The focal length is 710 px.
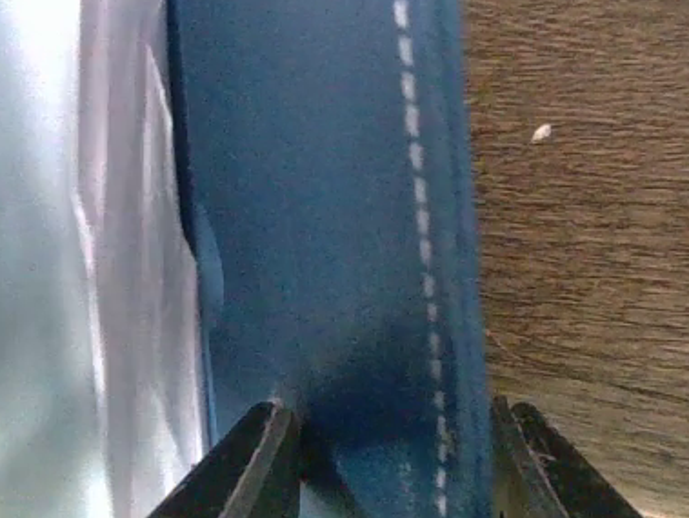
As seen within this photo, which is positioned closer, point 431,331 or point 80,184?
point 431,331

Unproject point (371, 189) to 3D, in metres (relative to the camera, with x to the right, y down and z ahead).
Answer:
(0.003, -0.007, 0.071)

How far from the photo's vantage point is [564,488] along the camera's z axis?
0.07m

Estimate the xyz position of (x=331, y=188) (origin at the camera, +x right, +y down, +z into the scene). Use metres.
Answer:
(-0.001, -0.008, 0.077)

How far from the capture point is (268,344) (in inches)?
3.81

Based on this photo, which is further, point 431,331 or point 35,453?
point 35,453

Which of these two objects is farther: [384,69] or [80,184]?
[80,184]

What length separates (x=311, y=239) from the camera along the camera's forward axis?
82 mm

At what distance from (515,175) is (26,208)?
67 mm

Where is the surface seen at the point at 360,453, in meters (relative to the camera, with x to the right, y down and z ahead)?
(0.002, 0.022, 0.085)

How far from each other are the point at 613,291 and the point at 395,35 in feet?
0.18

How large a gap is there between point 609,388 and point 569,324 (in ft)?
0.04

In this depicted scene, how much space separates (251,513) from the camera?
7.4cm

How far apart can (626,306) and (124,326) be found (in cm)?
7.2

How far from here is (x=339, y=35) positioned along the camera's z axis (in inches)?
2.71

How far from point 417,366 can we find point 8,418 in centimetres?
6.1

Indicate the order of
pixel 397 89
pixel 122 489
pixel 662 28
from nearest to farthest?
pixel 397 89 → pixel 662 28 → pixel 122 489

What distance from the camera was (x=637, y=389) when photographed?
101 millimetres

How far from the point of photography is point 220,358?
111 millimetres

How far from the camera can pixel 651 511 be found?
0.10 m

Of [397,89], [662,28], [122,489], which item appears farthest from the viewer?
[122,489]

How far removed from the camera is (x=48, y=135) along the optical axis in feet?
0.31
